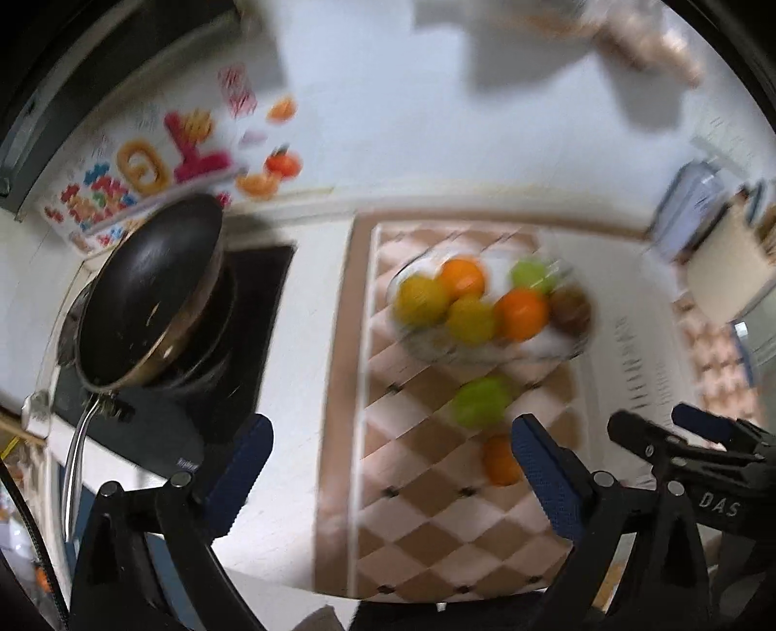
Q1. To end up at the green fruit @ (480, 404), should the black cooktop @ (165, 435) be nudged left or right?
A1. right

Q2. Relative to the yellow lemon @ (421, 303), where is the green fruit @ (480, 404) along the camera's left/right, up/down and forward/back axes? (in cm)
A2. right 5.6 centimetres / down 10.1 centimetres / back 3.6 centimetres

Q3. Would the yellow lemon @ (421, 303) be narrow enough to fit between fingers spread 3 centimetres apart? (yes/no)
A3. no

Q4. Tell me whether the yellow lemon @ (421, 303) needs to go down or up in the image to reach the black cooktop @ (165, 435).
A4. down

